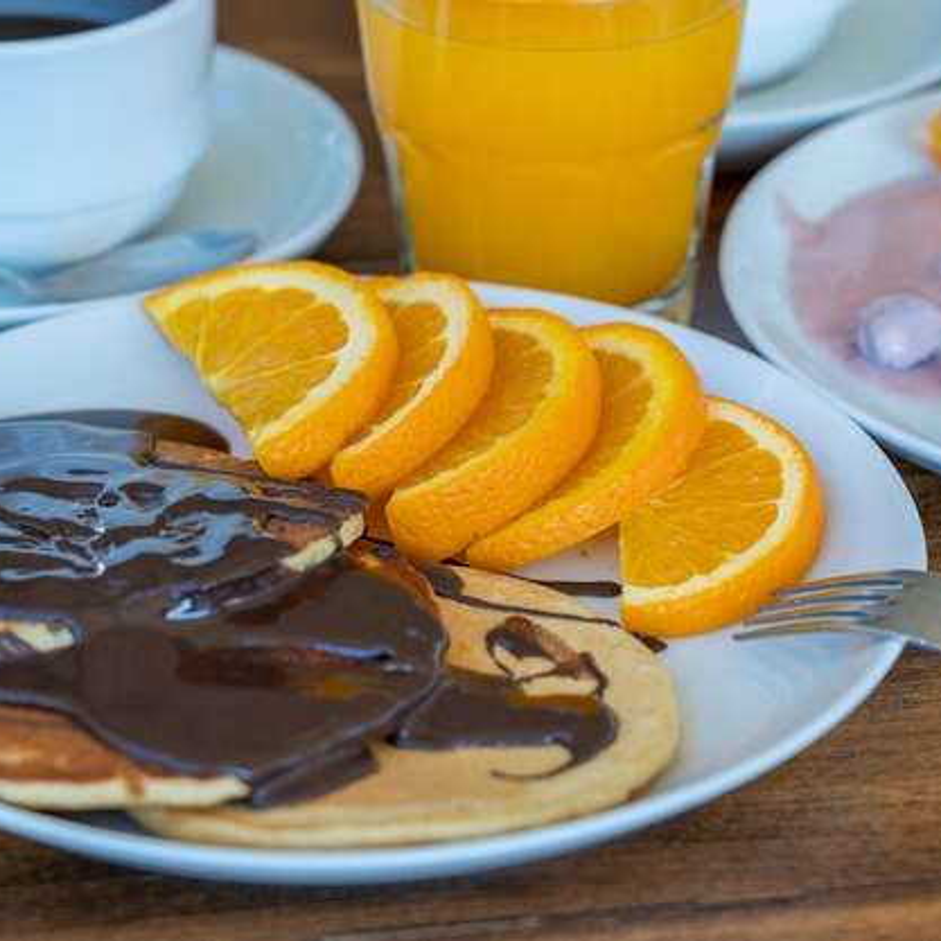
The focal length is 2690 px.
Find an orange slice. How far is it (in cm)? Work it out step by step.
Pixel: (504, 438)
Opposite edges: (416, 558), (581, 335)
Size in pixels = √((581 − 416)² + (558 − 335)²) = 277 px
Physical size ≈ 5.6 cm
Distance from the camera = focal length × physical size / size in pixels = 2690 × 5.6 / 277 = 54.4 cm
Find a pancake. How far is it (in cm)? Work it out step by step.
Pixel: (481, 772)
Opposite edges: (152, 831), (662, 669)
Size in pixels = √((662 − 152)² + (831 − 669)²) = 535 px
Physical size ≈ 9.3 cm
Distance from the camera = focal length × physical size / size in pixels = 2690 × 9.3 / 535 = 46.8 cm
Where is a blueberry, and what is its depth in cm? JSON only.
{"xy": [903, 330], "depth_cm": 61.2}
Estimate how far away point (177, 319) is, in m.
0.589
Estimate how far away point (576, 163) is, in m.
0.626
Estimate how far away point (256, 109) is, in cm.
73.9
